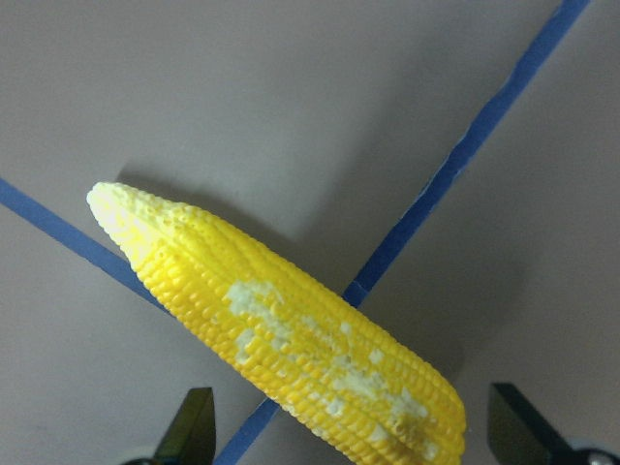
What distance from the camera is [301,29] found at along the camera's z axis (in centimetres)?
19.7

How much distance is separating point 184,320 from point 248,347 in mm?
27

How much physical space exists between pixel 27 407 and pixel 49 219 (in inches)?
3.74

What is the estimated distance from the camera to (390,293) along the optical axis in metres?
0.217

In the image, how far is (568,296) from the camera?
22.1cm

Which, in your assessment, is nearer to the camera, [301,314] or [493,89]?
[301,314]

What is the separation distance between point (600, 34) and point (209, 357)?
0.235m

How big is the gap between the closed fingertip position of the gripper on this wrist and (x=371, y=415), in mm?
19

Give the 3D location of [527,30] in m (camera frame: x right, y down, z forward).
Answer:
(0.096, -0.091, 0.200)

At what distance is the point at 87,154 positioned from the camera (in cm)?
20.1

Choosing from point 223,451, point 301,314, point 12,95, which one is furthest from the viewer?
point 223,451

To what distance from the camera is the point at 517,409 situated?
12.6cm

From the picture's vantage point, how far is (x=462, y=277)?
8.54 inches

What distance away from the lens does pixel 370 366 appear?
0.176m

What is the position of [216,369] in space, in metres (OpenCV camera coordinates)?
(-0.047, 0.066, 0.220)

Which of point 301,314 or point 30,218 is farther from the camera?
point 30,218

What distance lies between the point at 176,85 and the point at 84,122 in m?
0.044

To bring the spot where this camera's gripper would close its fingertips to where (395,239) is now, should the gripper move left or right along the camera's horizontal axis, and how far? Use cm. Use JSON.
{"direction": "right", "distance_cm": 2.7}

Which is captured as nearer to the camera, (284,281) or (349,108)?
(284,281)

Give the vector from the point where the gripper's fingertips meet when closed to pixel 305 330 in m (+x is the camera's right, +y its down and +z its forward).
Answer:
(-0.015, -0.021, 0.011)

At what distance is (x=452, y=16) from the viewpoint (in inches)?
7.79

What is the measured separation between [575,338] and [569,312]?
0.015 meters

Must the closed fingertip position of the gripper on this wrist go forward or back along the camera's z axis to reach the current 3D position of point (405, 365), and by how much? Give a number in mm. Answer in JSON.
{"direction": "forward", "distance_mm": 23}

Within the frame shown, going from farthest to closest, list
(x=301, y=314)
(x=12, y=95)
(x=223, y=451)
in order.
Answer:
(x=223, y=451) > (x=12, y=95) > (x=301, y=314)

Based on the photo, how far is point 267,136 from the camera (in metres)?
0.203

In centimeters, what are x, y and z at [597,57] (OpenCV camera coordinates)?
(12.9, -8.0, 20.3)
